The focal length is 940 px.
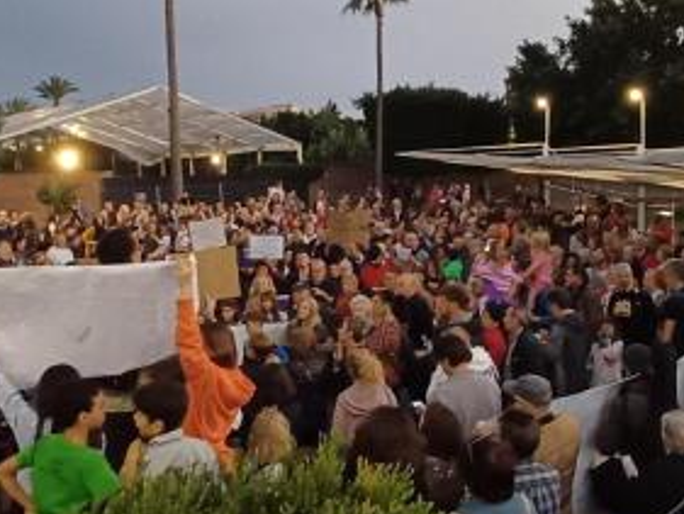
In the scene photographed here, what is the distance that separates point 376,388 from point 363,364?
0.51 ft

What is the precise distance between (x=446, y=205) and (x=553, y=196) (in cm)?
594

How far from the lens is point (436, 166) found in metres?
48.9

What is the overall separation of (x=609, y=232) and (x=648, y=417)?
441 inches

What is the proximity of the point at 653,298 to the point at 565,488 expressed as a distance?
168 inches

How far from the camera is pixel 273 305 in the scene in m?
9.50

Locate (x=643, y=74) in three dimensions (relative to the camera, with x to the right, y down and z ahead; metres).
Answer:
(12.64, -7.64, 38.24)

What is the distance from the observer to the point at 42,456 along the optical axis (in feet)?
12.8

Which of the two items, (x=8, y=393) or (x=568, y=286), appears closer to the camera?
(x=8, y=393)

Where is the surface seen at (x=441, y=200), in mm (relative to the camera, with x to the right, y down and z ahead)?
(3103, -1738, 28889)

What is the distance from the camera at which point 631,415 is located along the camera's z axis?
5948mm

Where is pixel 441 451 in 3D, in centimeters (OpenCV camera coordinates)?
(44, 84, 410)

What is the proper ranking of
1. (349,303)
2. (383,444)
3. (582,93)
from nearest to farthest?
(383,444) → (349,303) → (582,93)

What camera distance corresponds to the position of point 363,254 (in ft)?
48.4

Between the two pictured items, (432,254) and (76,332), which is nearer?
(76,332)

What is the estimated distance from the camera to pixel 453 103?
51746 mm

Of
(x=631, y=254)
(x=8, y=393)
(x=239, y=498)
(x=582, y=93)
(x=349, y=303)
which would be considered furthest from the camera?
(x=582, y=93)

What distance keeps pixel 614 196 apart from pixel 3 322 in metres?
21.1

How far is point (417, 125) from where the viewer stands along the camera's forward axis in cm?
5173

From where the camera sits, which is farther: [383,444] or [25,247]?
[25,247]

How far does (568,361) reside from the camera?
7.60m

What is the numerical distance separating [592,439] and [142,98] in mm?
51619

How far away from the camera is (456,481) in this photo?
12.7ft
